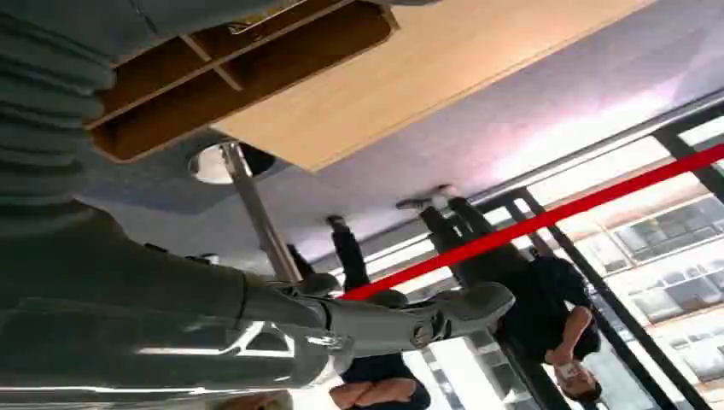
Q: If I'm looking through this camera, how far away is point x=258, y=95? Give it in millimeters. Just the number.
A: 262
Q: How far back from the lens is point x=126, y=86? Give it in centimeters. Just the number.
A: 24.3
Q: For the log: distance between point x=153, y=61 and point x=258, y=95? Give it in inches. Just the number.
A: 2.8
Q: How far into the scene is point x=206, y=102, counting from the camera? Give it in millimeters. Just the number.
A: 265
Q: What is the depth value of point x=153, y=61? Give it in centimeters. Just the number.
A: 24.7
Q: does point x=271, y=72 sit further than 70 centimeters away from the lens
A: Nope.
